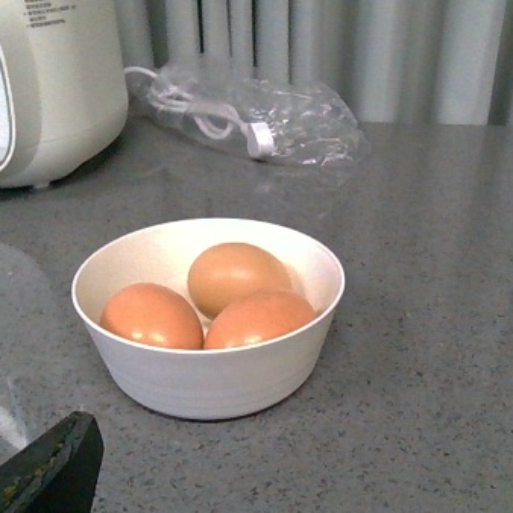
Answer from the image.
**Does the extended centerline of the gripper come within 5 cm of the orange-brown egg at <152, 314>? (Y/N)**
N

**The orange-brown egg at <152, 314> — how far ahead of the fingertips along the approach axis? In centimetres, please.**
around 13.5 cm

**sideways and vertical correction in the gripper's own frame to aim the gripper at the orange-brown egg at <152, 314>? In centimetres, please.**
left 6.3 cm, down 6.1 cm

